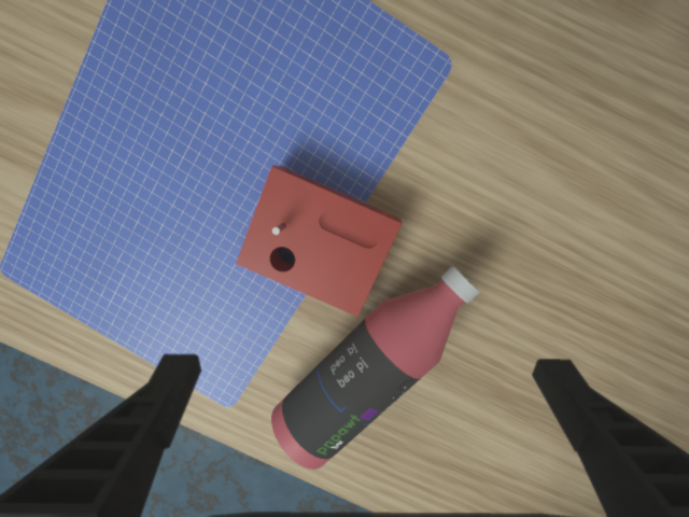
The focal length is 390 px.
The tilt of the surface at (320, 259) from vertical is 90°.
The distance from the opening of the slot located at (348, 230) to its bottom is 0.3 centimeters.
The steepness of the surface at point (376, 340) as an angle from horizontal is 42°.
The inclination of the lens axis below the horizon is 76°.
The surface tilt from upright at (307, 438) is 81°.
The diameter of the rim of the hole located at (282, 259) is 2.2 centimeters.
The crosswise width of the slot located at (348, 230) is 1.6 centimeters.
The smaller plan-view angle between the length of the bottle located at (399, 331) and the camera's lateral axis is 47°.
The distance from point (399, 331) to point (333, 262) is 7.8 centimeters.
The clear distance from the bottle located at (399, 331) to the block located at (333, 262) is 0.6 centimeters.
